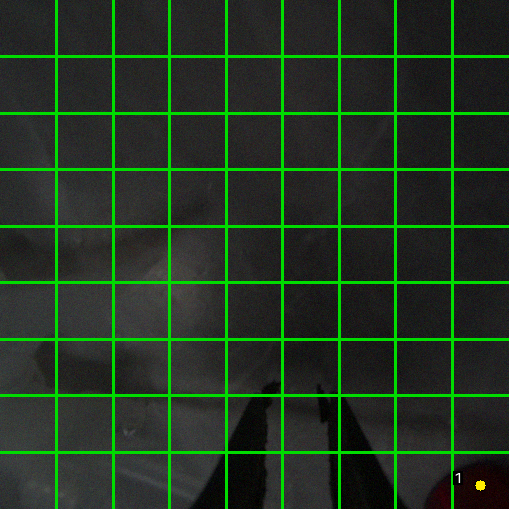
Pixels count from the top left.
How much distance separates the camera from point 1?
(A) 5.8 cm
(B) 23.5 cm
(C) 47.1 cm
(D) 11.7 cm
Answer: (D)
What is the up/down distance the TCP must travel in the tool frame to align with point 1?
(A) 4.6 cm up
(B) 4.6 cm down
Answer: (B)
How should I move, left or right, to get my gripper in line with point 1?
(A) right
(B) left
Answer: (A)
